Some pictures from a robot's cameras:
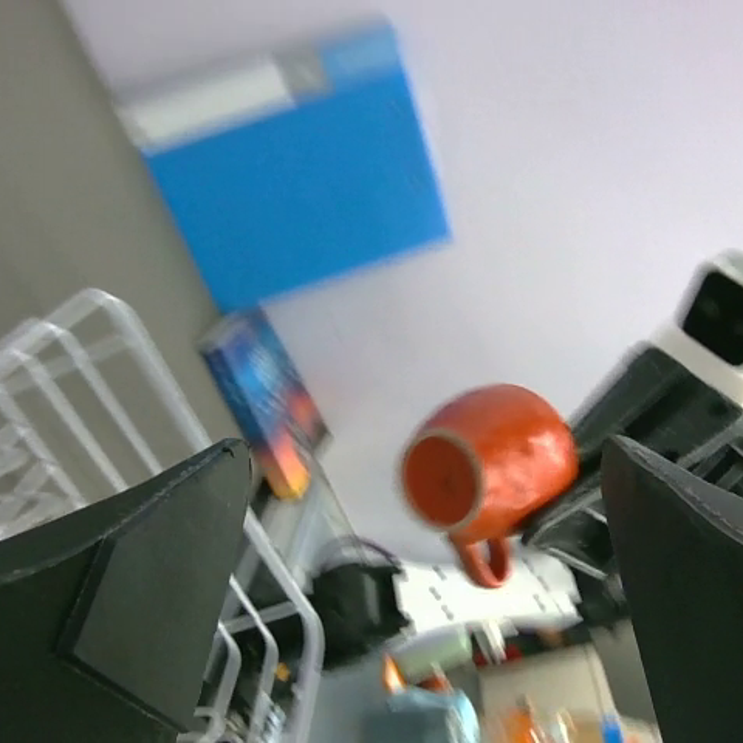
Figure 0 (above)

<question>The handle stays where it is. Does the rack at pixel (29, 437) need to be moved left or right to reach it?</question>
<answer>right</answer>
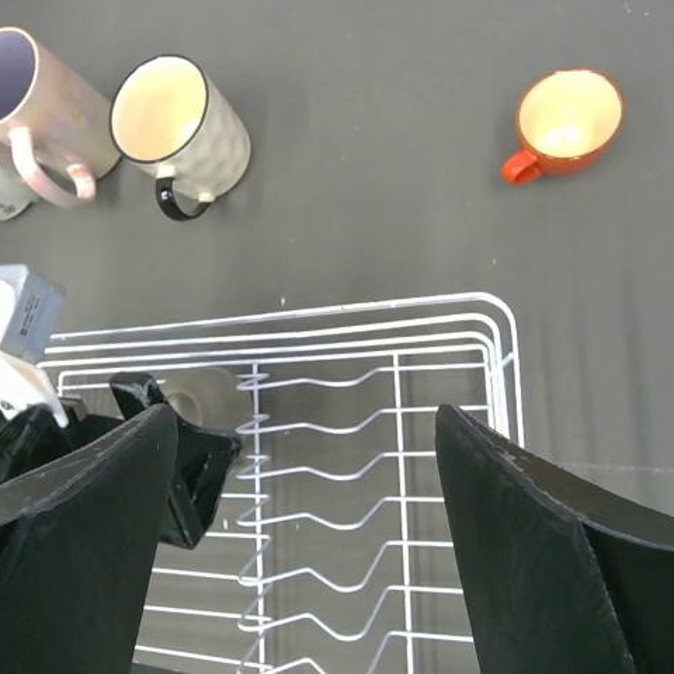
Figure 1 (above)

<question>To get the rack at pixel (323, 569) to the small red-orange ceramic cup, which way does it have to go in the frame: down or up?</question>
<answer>up</answer>
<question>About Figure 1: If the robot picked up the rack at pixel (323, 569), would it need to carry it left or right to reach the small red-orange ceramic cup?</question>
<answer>right</answer>
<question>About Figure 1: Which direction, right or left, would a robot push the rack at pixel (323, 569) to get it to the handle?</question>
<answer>right</answer>
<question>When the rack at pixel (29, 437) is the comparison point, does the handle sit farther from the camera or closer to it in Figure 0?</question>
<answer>closer</answer>
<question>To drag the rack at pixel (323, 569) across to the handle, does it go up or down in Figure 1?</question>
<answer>up</answer>
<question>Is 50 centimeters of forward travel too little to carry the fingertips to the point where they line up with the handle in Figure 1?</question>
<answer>no</answer>
